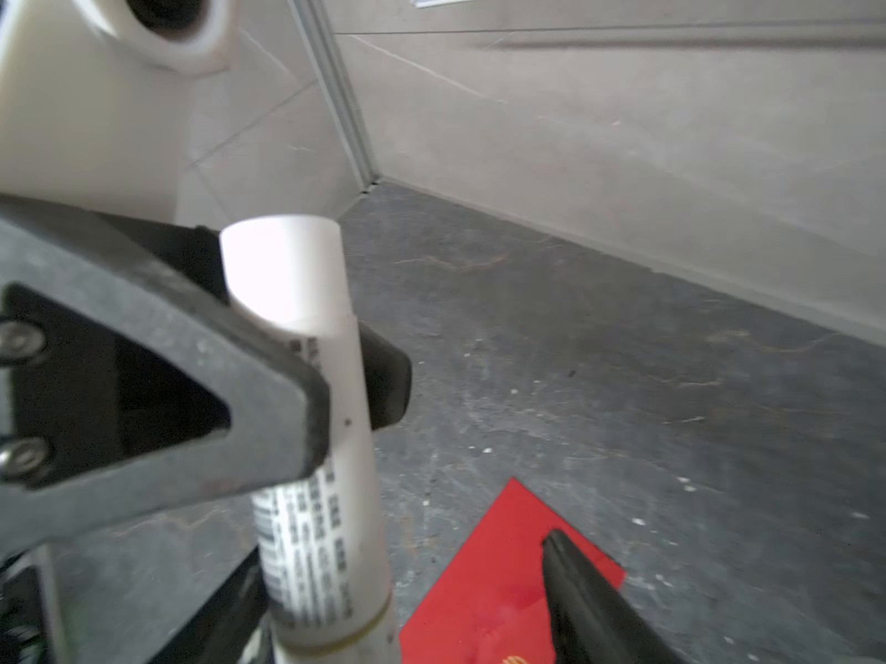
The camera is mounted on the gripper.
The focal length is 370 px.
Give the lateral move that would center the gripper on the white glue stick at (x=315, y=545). It's 1.8 cm left.
